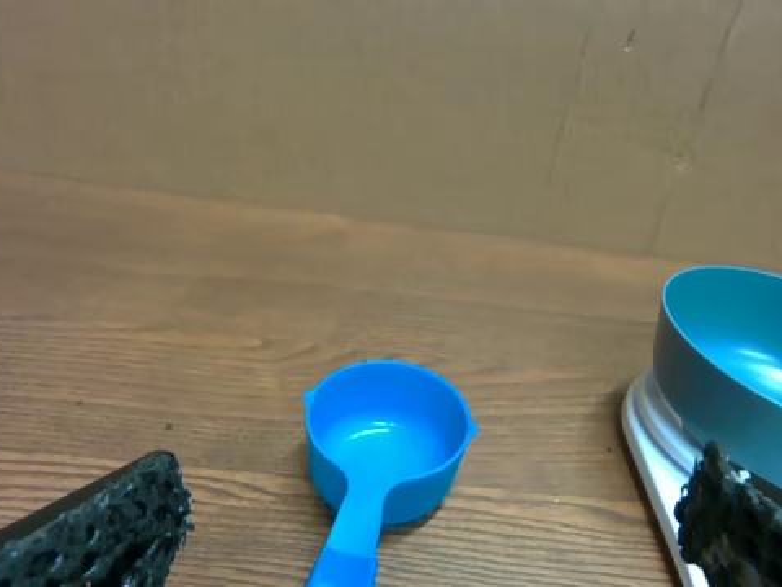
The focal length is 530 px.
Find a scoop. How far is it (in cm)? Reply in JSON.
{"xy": [383, 439], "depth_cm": 31.4}
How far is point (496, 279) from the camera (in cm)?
53.2
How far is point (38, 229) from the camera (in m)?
0.482
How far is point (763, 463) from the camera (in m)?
0.269
